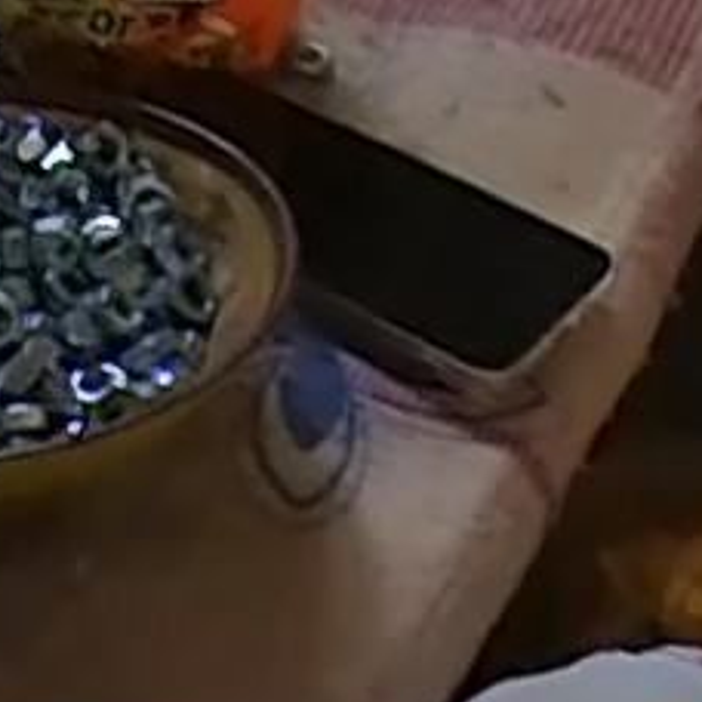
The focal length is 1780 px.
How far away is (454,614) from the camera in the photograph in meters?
0.48

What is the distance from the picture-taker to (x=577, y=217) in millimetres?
590

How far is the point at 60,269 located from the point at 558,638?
0.39 m

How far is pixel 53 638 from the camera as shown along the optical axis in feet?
1.47

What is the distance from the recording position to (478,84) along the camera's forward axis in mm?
643

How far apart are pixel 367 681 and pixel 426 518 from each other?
57mm

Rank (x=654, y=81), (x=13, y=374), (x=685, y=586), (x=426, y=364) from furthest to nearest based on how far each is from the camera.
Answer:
(x=685, y=586) > (x=654, y=81) > (x=426, y=364) > (x=13, y=374)

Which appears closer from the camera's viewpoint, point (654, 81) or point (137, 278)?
point (137, 278)

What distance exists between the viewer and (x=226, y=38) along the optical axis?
1.989ft

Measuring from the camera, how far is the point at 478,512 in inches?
19.63

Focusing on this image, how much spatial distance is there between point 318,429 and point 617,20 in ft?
0.78

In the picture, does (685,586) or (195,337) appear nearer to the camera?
(195,337)

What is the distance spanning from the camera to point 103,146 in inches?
21.05

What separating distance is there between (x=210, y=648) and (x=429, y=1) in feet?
1.05

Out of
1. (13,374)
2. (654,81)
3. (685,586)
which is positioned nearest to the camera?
(13,374)

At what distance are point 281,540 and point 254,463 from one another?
0.091 feet

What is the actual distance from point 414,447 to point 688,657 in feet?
0.35

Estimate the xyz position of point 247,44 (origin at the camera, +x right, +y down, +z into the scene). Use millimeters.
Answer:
(-36, -105, 617)

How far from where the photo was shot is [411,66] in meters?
0.65

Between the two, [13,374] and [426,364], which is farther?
[426,364]

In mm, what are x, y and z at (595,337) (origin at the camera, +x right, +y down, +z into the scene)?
(75, -4, 563)

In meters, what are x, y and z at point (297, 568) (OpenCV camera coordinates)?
(-0.014, 0.058, 0.472)

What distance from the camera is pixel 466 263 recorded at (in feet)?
1.93
